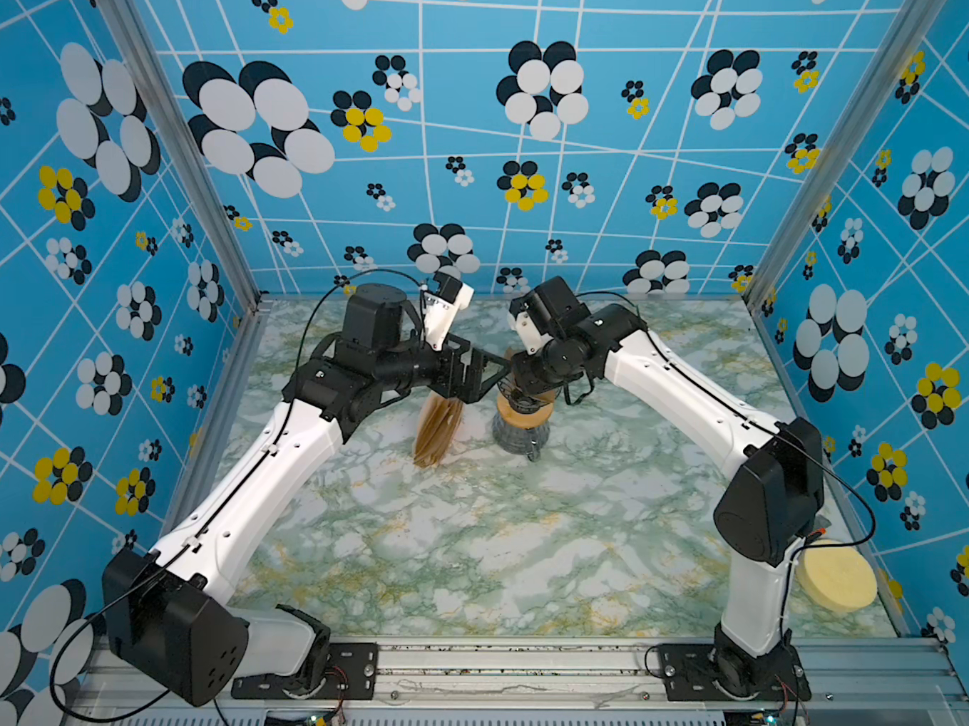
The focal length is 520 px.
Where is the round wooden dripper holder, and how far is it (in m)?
(525, 421), 0.901 m
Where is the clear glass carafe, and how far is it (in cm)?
(530, 442), 90.1 cm
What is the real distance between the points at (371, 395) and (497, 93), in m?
0.625
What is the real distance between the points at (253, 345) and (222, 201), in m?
0.311
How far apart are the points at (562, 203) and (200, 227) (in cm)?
73.5
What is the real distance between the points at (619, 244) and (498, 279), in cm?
28.3
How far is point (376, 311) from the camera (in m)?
0.550
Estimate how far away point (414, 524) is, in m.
0.898
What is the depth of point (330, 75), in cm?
88.5
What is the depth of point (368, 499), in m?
0.933
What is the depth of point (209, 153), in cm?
98.8
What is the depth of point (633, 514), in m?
0.905
